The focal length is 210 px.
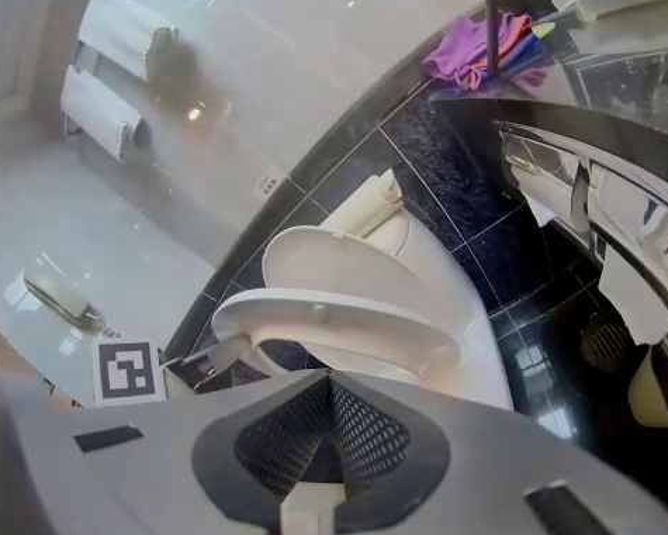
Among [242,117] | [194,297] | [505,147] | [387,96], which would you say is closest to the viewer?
[505,147]

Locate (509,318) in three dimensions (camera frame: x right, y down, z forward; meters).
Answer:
(0.688, 0.204, 0.686)

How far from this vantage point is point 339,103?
1.229 feet

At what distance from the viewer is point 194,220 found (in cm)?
59.1

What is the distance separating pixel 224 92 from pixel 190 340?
2.157 ft

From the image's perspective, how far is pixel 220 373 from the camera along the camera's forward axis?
0.226 meters

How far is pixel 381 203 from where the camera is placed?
1.363ft

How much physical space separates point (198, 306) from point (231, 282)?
0.163m

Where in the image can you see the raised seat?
[329,320]

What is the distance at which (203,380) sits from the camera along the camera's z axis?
0.202 metres

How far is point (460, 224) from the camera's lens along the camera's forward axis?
1.734 feet

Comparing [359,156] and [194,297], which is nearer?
[359,156]

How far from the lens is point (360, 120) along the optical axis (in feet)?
1.292

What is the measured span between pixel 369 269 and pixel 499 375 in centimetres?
34.9

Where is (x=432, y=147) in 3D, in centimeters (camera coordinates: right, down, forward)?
(22.2, -26.9, 41.4)

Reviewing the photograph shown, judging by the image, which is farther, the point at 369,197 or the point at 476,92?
the point at 369,197

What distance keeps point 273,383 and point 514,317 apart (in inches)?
37.06

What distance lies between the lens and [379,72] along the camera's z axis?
0.327 metres
